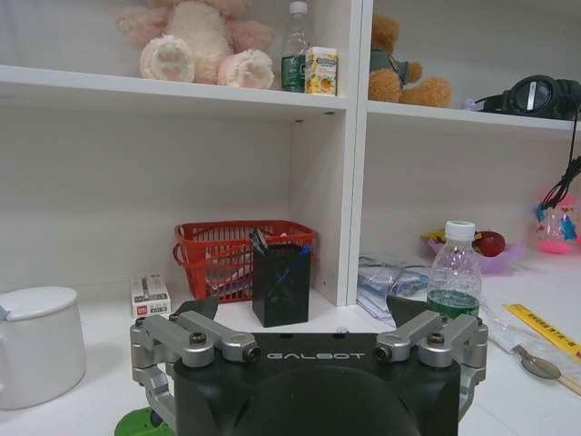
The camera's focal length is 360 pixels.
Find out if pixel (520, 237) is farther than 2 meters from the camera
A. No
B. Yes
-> A. No
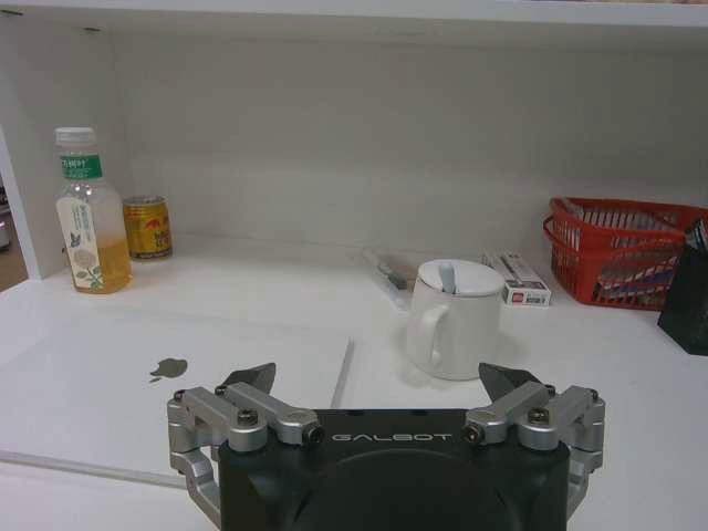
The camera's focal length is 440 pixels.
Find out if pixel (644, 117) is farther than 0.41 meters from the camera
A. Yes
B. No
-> A. Yes
